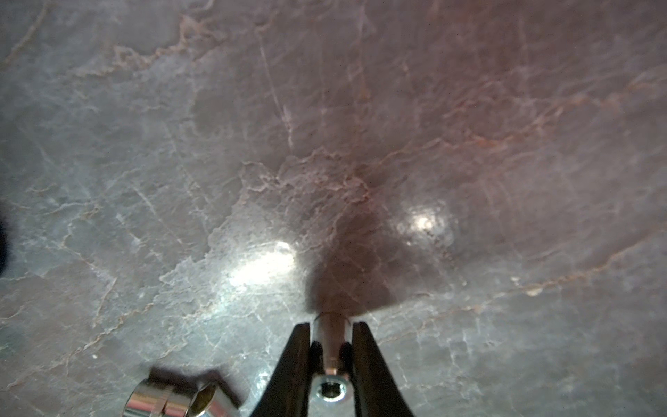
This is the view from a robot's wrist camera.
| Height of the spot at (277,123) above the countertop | 0.0 cm |
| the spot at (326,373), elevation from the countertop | 2.6 cm |
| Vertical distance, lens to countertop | 8.1 cm |
